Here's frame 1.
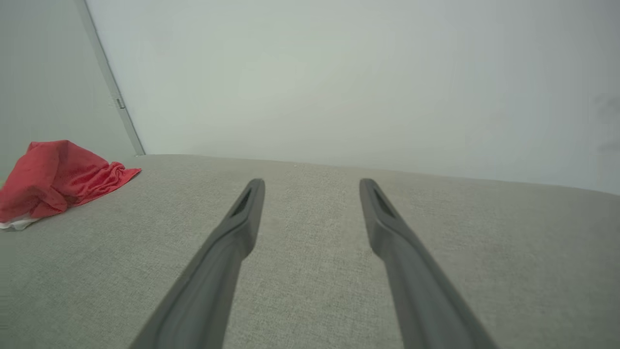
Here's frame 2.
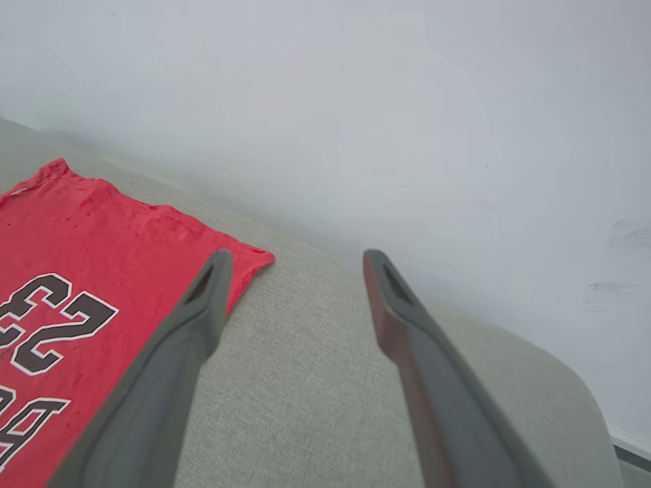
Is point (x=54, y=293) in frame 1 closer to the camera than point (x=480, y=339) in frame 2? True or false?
True.

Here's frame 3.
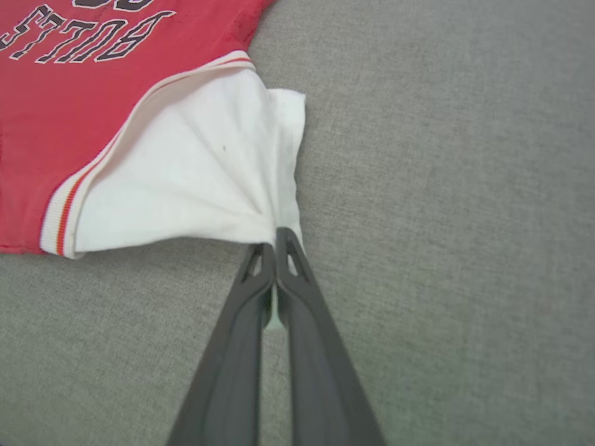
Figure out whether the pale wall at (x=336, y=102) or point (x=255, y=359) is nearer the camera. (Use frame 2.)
Point (x=255, y=359).

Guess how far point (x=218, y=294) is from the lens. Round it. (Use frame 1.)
0.06 m.

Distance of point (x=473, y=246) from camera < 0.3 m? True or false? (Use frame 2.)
False.

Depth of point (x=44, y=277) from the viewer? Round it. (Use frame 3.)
0.15 m.

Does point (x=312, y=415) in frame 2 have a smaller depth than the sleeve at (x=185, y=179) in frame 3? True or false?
False.

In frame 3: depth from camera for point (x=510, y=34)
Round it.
0.22 m.

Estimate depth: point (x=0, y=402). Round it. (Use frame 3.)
0.13 m.

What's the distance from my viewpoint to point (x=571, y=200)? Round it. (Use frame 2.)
0.44 m.

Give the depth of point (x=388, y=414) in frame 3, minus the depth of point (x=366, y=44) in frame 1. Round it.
-0.40 m.

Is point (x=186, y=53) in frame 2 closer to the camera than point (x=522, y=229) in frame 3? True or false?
False.

